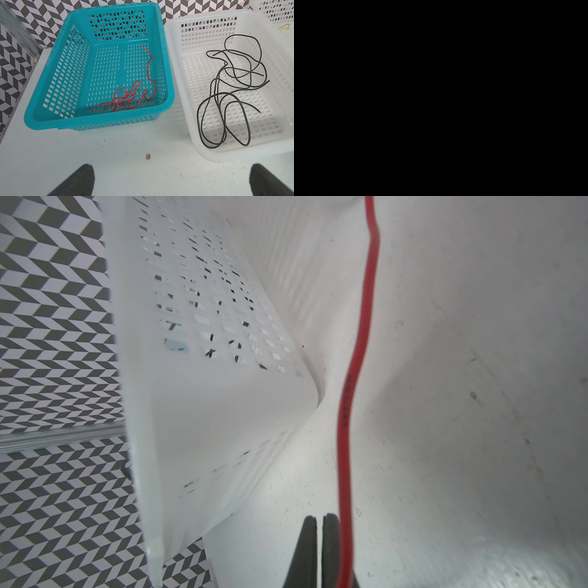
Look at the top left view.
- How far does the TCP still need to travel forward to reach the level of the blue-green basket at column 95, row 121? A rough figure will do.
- 6 inches
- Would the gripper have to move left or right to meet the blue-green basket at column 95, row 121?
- Left
